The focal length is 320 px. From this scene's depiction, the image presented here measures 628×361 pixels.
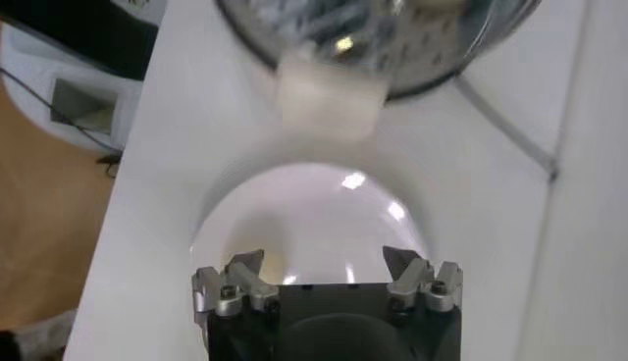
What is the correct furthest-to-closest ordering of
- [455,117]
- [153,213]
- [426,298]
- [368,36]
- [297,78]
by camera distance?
1. [455,117]
2. [153,213]
3. [368,36]
4. [297,78]
5. [426,298]

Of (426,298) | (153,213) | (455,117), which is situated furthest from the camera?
(455,117)

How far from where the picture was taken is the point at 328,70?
241 mm

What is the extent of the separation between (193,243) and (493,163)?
16.93 inches

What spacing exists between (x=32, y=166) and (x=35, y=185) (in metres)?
0.071

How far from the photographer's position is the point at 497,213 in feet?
1.538

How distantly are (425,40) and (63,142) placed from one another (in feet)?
4.312

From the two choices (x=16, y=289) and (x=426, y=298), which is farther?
(x=16, y=289)

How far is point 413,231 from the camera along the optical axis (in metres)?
0.432

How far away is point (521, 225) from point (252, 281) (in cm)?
45.4

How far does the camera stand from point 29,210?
113.4 cm

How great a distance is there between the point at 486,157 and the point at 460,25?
0.229 m

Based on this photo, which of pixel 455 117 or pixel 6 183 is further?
pixel 6 183

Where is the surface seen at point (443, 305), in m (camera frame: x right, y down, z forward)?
(0.059, 0.056, 0.150)

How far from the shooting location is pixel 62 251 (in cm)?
114.3

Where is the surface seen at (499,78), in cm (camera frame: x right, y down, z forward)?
(27.5, -16.1, 47.9)

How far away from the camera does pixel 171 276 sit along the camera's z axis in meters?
0.420

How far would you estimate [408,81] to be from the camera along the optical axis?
12.08 inches

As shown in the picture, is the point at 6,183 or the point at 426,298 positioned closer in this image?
the point at 426,298

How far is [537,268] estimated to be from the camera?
471 millimetres

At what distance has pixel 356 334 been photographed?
5.13 inches

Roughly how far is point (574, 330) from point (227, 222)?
526 mm

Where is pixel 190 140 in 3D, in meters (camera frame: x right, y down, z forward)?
(-0.167, -0.061, 0.432)
